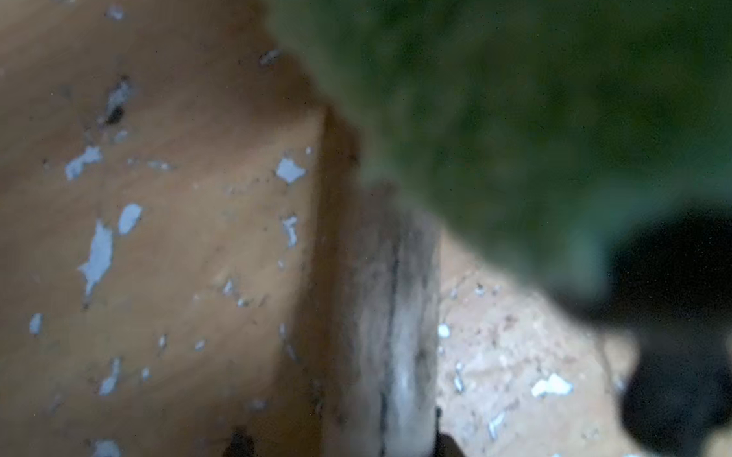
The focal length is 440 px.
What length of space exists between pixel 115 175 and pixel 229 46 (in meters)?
0.038

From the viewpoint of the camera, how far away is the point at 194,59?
97 mm

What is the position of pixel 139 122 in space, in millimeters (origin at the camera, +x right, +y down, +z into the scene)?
(-52, -23, 95)

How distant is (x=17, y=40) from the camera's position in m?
0.090

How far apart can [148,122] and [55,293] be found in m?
0.041

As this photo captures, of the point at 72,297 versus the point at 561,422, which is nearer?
the point at 72,297

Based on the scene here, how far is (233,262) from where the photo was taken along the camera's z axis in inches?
3.87

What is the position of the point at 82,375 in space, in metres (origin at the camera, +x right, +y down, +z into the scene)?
(-0.062, 0.030, 0.092)

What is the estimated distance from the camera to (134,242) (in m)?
0.094

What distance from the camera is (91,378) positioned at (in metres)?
0.092

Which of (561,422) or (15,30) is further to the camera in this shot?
(561,422)

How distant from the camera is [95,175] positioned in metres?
0.093

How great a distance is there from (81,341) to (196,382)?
0.026 metres

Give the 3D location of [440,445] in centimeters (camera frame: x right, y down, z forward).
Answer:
(1.5, 4.1, 9.2)

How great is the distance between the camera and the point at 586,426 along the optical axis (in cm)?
11.4

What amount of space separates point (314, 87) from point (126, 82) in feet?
0.141

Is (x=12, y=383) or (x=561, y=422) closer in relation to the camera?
(x=12, y=383)

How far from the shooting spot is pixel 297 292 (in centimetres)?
10.1

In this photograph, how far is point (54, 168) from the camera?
0.091m

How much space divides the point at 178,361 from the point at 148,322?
0.41 inches

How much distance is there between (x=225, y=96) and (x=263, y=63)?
0.46 inches
